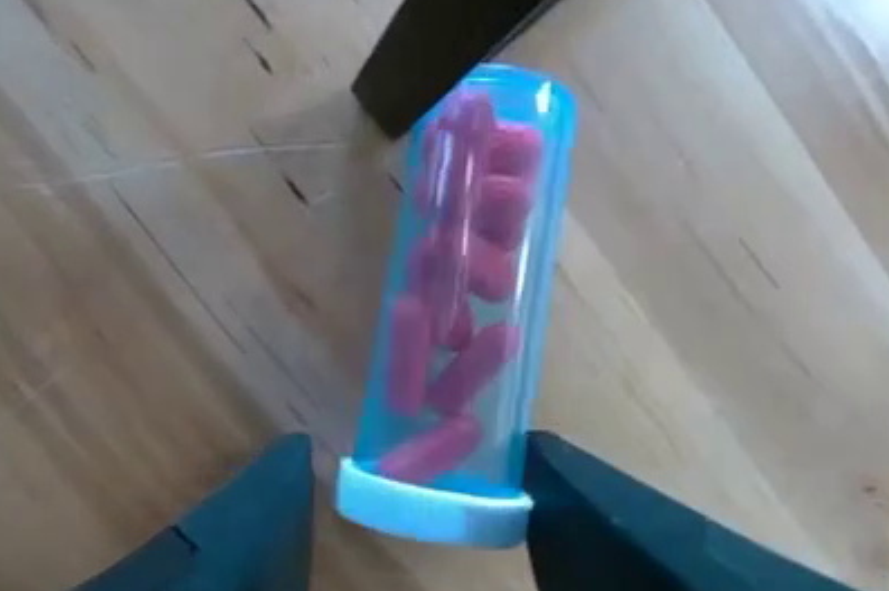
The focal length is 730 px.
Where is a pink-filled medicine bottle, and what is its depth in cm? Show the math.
Location: (431, 471)
Opposite edges: (427, 540), (506, 66)
Apparent size = √((506 − 427)² + (540 − 66)²) = 481 px
Physical size ≈ 6.3 cm
Distance from the camera = focal length × physical size ÷ apparent size = 730 × 6.3 ÷ 481 = 9.6 cm
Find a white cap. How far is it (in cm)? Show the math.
Location: (437, 516)
Opposite edges: (337, 490), (524, 526)
Apparent size = √((524 − 337)² + (526 − 490)²) = 190 px
Physical size ≈ 2.5 cm
Distance from the camera = focal length × physical size ÷ apparent size = 730 × 2.5 ÷ 190 = 9.6 cm
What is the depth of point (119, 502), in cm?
10.2
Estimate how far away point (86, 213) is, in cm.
10.0
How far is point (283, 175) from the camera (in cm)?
10.6
